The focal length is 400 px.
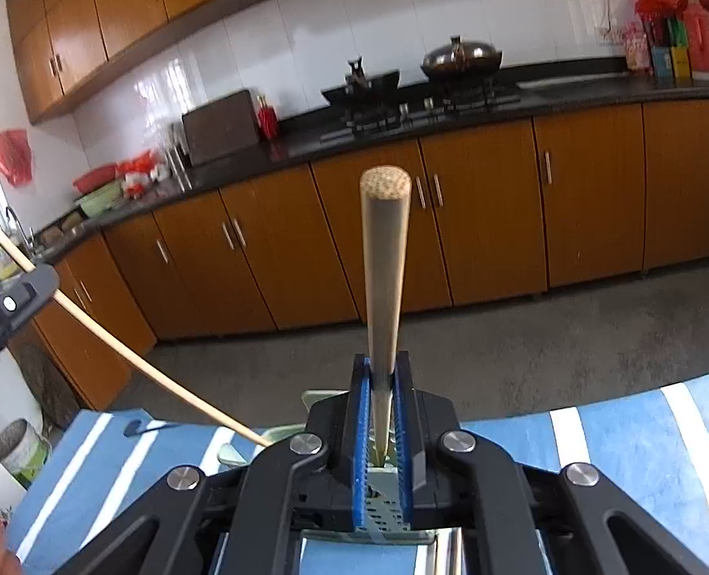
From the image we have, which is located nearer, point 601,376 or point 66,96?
point 601,376

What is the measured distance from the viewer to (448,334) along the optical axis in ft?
4.889

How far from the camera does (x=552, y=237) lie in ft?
4.288

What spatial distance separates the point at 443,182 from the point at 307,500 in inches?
51.45

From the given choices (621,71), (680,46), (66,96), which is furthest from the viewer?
(66,96)

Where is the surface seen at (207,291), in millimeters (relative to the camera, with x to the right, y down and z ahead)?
(-669, 23, 1725)

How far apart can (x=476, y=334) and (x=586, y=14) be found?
1.533m

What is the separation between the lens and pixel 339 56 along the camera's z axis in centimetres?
160.7

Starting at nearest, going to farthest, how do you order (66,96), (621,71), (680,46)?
1. (680,46)
2. (621,71)
3. (66,96)

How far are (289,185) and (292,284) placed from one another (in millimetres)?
423

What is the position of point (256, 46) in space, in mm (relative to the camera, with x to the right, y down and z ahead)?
(-496, -1157, 1638)

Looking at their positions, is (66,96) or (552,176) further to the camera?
(66,96)

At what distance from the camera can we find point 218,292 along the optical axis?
1712mm

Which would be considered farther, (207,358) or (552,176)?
(207,358)

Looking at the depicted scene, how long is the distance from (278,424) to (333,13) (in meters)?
1.744

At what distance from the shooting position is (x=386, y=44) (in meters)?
1.541

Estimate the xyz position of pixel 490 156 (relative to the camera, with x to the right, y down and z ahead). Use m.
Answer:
(0.441, -0.427, 1.201)

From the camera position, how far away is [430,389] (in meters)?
1.290

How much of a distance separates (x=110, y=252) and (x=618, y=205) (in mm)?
2247

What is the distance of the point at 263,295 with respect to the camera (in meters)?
1.677

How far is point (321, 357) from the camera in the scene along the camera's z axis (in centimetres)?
161.0

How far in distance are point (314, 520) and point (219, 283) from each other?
1720 mm

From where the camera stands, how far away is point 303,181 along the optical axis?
4.478 ft
